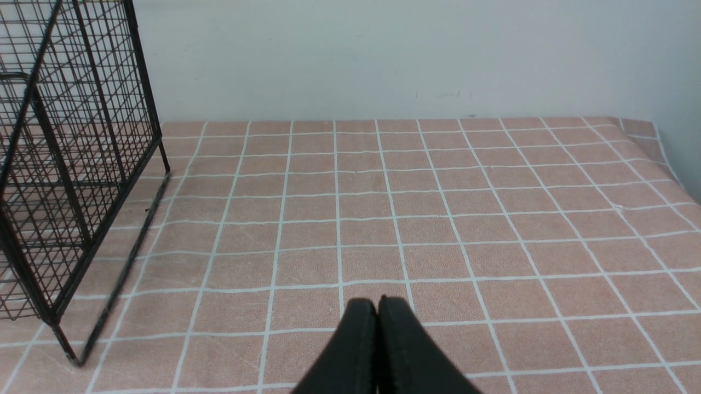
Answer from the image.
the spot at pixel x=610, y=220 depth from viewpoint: 18.5 inches.
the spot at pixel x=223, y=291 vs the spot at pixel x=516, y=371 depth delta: 2.5 inches.
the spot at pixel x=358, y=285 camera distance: 15.8 inches.
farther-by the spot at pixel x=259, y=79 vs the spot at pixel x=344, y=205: 5.0 inches.
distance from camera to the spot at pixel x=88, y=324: 14.6 inches.
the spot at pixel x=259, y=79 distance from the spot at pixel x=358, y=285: 13.2 inches.
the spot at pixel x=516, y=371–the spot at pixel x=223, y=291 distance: 9.0 inches.
